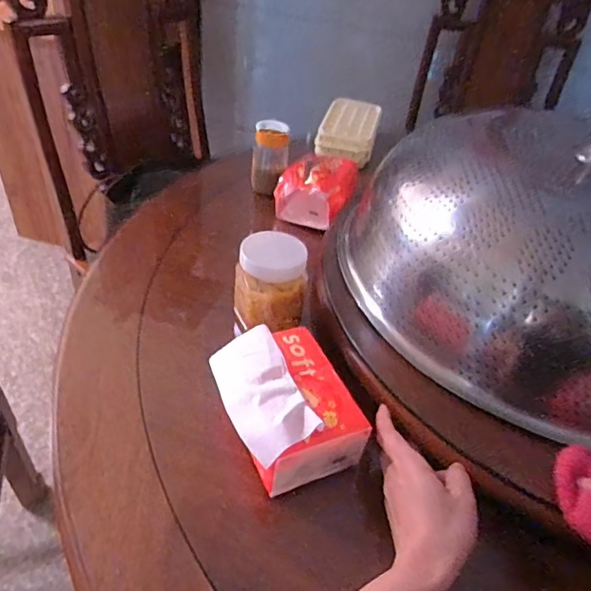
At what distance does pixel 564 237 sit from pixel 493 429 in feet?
0.580

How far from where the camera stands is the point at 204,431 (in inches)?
18.10

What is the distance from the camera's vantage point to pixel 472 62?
1411 mm

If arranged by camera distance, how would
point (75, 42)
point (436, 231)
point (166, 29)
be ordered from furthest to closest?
point (166, 29), point (75, 42), point (436, 231)

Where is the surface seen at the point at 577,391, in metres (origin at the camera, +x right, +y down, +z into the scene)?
(0.242, 0.083, 0.423)

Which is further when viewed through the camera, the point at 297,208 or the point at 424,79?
the point at 424,79

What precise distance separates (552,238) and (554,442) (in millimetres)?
178

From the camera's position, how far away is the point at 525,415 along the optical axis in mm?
440

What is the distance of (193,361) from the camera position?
20.82 inches

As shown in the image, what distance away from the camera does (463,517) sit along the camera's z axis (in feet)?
1.140

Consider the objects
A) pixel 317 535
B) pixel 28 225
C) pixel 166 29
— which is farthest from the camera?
pixel 28 225

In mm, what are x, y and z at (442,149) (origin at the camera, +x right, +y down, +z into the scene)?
(158, -157, 539)

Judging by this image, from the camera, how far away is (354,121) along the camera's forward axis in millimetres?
961

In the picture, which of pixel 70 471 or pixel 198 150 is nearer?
pixel 70 471

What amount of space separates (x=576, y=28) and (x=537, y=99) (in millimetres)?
198

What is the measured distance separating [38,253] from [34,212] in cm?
15.5

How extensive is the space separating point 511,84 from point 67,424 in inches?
56.17

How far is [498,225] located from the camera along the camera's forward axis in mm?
449

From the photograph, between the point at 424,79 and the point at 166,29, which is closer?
the point at 166,29

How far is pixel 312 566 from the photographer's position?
383 mm

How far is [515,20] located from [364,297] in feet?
3.780

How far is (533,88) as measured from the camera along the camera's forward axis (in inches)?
53.23

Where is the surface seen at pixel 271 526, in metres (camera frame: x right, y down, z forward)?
(-0.020, 0.187, 0.398)
